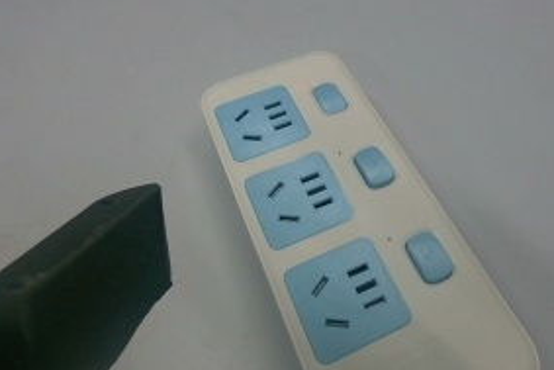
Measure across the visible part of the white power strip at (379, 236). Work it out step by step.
Actual size ≈ 6.9 cm
Edges: (269, 281), (444, 211)
Size in the image = √((444 − 269)² + (281 − 211)²) = 188 px
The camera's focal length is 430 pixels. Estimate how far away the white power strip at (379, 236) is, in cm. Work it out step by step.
Distance from the camera = focal length × actual size ÷ size in the image = 430 × 6.9 ÷ 188 = 15.8 cm
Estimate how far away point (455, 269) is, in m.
0.148
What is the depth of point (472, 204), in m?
0.195
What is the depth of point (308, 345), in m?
0.136
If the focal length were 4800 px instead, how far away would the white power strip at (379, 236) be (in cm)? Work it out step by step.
Distance from the camera = focal length × actual size ÷ size in the image = 4800 × 6.9 ÷ 188 = 176.2 cm
